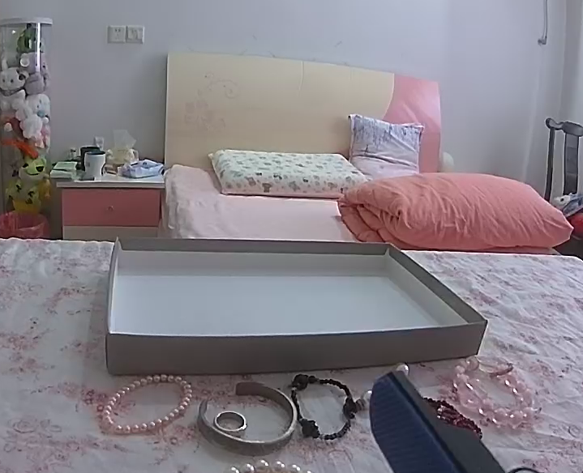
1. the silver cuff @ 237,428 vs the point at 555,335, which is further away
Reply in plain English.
I'd go with the point at 555,335.
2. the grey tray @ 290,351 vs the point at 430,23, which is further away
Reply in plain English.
I'd go with the point at 430,23.
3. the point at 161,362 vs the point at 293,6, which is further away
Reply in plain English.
I'd go with the point at 293,6.
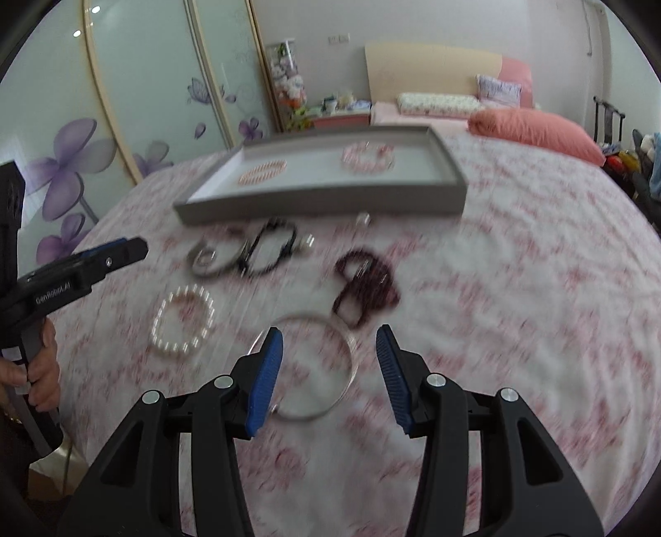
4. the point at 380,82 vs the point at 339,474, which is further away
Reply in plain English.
I'd go with the point at 380,82.
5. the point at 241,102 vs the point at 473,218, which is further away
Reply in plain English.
I'd go with the point at 241,102.
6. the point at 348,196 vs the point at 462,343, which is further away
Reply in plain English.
I'd go with the point at 348,196.
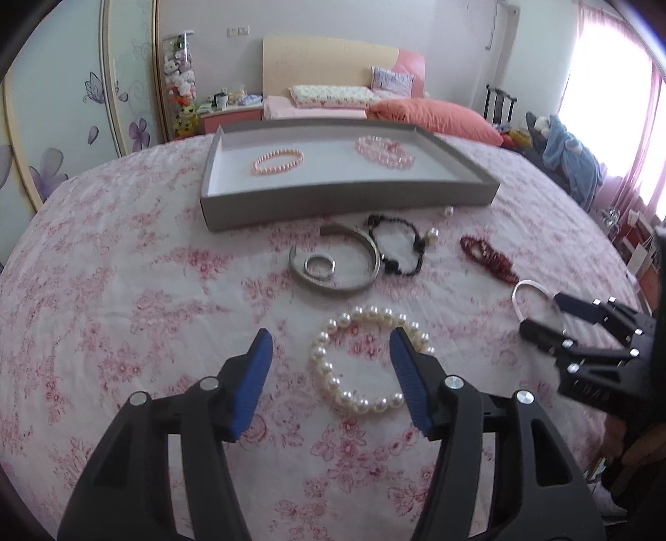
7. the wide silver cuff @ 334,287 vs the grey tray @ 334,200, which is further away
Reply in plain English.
I'd go with the grey tray.
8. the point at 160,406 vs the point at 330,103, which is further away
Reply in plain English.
I'd go with the point at 330,103.
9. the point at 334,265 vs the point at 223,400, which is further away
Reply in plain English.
I'd go with the point at 334,265.
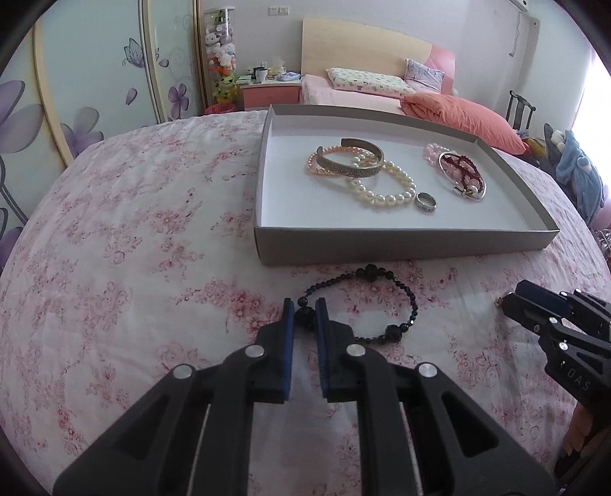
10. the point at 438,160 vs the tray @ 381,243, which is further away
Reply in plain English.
I'd go with the point at 438,160.
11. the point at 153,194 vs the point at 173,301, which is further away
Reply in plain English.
I'd go with the point at 153,194.
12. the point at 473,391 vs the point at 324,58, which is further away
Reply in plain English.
I'd go with the point at 324,58.
